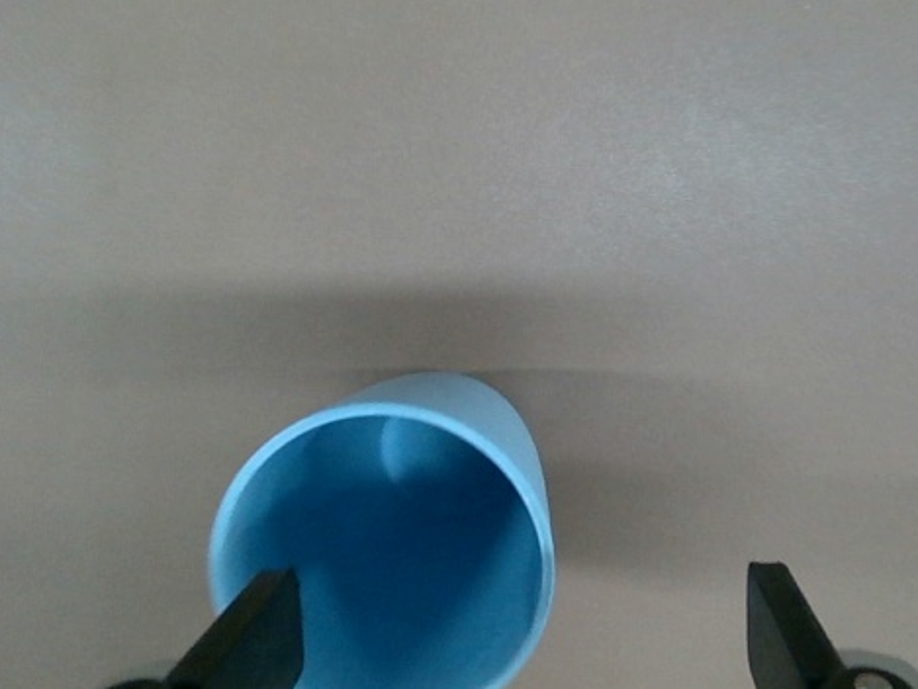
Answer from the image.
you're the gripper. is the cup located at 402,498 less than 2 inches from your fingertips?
No

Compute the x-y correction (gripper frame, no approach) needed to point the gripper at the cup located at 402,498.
2.0 inches left, 0.9 inches down

